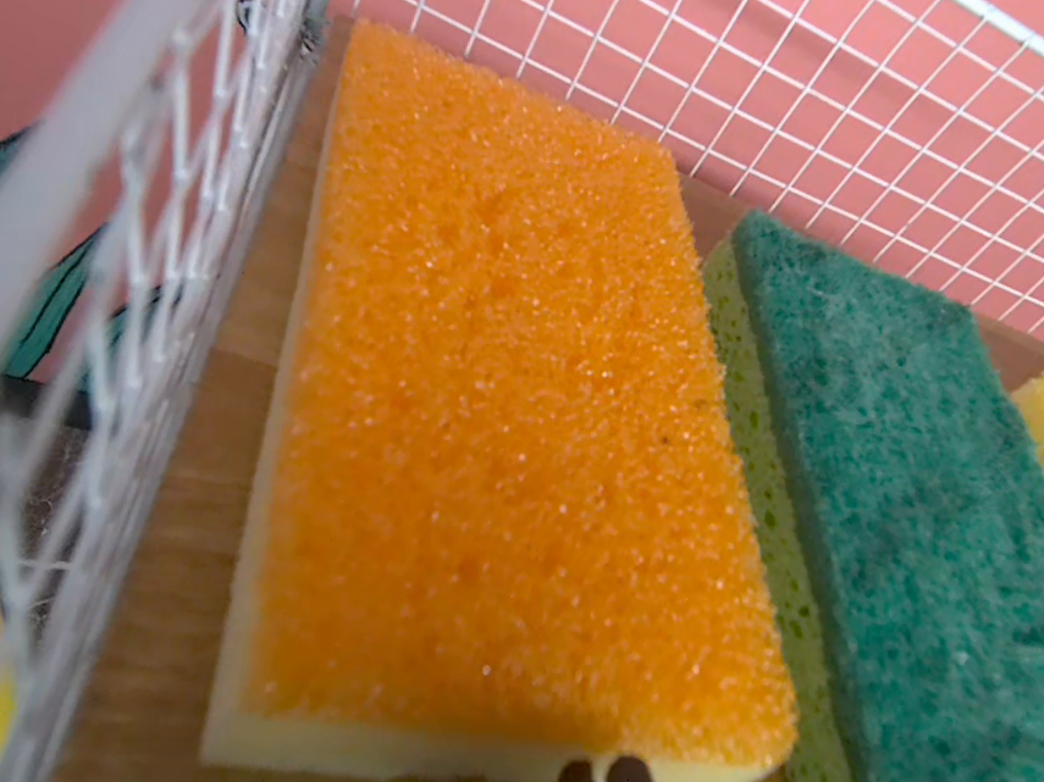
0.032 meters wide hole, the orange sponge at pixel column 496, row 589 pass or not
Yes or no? No.
